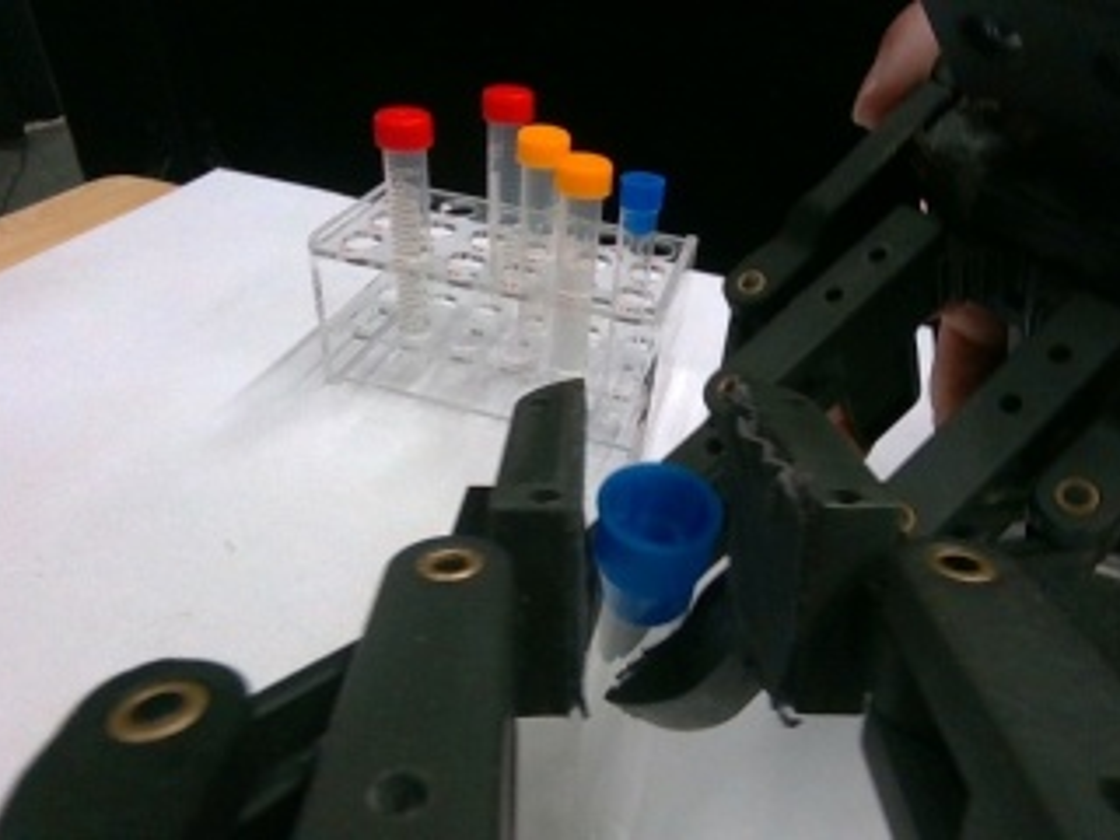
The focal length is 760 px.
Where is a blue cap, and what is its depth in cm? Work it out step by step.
Pixel: (656, 530)
Endpoints: (642, 625), (667, 462)
Span in pixels = sqrt((667 - 642)^2 + (625 - 462)^2) = 165 px
True span ≈ 2.4 cm
Depth = focal length * true span / span in pixels = 760 * 2.4 / 165 = 11.1 cm
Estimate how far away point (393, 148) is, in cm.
28.9
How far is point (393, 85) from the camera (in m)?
1.035
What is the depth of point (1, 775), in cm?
20.8
